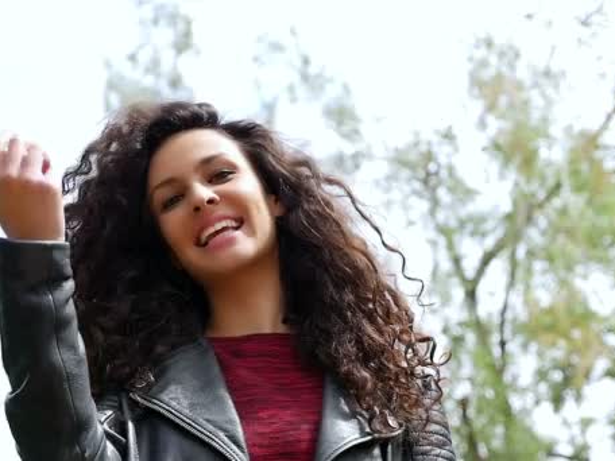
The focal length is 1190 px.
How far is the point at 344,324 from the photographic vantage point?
6.93 feet

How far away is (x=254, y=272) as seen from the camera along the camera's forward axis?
82.7 inches

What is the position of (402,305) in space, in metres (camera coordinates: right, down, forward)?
(0.18, 0.14, 2.26)

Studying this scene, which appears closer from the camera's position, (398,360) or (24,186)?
(24,186)

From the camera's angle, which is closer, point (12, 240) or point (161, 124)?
point (12, 240)

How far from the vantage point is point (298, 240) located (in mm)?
2235

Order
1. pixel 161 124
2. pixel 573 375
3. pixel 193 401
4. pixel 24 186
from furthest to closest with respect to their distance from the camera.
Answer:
1. pixel 573 375
2. pixel 161 124
3. pixel 193 401
4. pixel 24 186

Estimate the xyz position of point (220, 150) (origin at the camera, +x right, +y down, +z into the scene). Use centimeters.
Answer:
(-16, -14, 214)

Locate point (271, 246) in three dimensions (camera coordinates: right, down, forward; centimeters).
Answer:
(-6, 3, 215)

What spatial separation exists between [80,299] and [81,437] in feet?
2.25

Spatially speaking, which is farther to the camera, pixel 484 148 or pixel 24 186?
pixel 484 148

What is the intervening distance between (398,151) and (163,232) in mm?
7805

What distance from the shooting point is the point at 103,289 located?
2146 millimetres

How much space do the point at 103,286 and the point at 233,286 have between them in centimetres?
25

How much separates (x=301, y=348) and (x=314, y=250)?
0.25 meters

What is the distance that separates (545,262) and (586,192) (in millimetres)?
623

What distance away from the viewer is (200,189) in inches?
80.5

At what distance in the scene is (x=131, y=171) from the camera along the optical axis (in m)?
2.22

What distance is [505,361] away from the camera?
927cm

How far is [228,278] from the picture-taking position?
81.6 inches

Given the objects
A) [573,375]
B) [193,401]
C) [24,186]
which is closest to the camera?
[24,186]

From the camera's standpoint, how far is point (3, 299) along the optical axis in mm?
1374

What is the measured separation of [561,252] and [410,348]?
23.7ft
